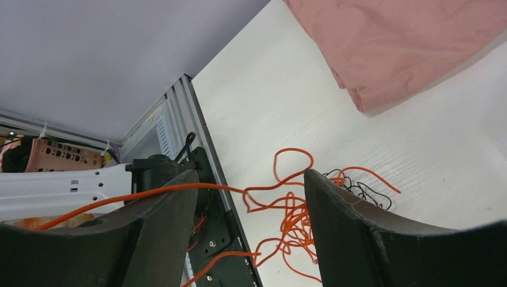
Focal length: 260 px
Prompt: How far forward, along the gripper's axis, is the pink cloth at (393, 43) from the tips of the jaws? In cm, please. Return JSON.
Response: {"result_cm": 22.1}

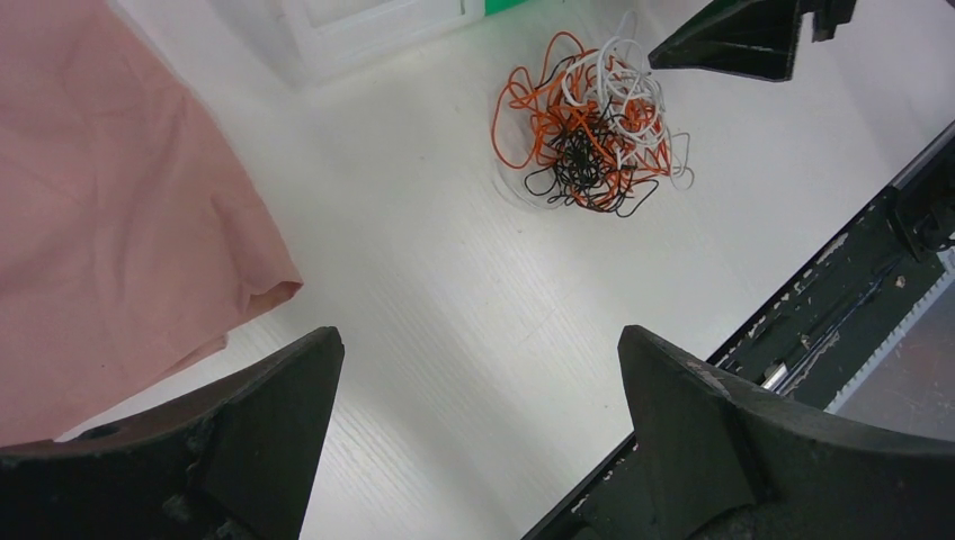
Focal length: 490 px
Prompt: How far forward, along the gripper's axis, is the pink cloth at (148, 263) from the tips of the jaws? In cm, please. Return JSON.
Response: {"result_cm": 9.1}

